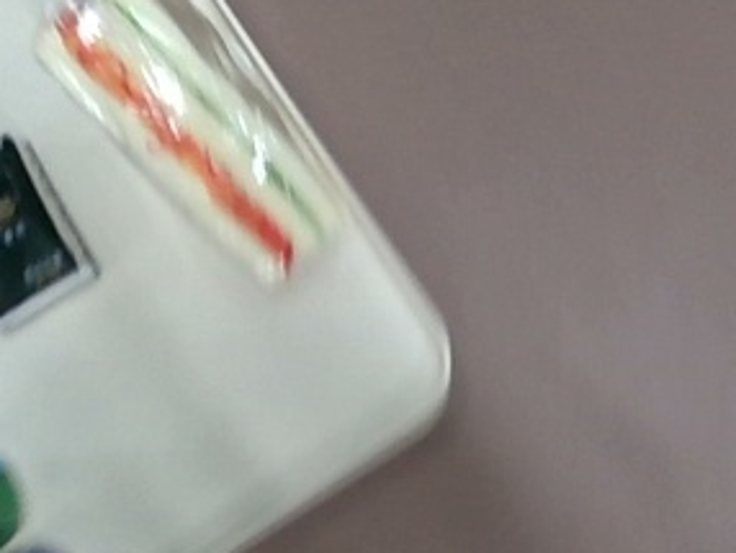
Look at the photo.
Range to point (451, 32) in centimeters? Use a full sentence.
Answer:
In camera coordinates, point (451, 32) has a depth of 45.9 cm.
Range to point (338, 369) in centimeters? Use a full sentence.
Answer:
In camera coordinates, point (338, 369) has a depth of 45.0 cm.
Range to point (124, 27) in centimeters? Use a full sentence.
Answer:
In camera coordinates, point (124, 27) has a depth of 41.6 cm.
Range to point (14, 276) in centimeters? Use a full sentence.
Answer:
In camera coordinates, point (14, 276) has a depth of 45.2 cm.
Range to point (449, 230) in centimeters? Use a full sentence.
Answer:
In camera coordinates, point (449, 230) has a depth of 45.1 cm.
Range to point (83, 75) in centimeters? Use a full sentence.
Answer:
In camera coordinates, point (83, 75) has a depth of 42.0 cm.
